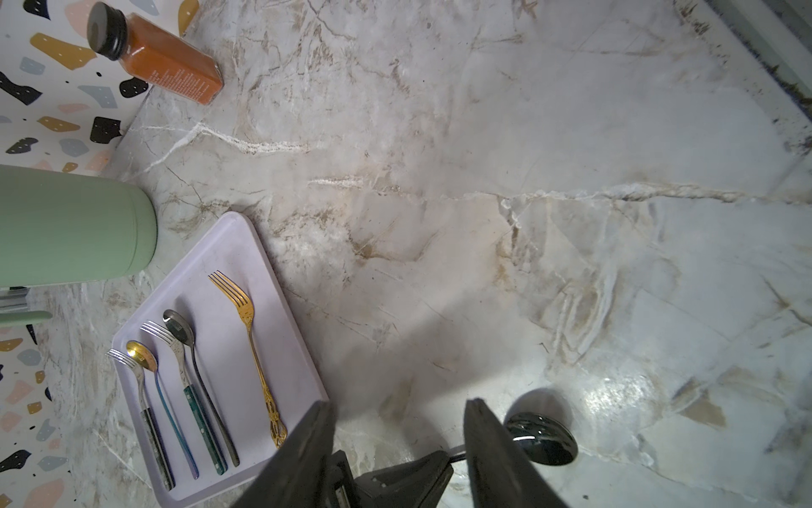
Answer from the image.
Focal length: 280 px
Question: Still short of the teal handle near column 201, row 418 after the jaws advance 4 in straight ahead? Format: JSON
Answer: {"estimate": true}

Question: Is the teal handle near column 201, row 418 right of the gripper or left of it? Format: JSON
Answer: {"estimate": "left"}

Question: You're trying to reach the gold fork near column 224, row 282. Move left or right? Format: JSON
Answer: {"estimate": "left"}

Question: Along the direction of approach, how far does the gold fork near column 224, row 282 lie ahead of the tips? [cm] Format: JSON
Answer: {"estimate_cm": 24.1}

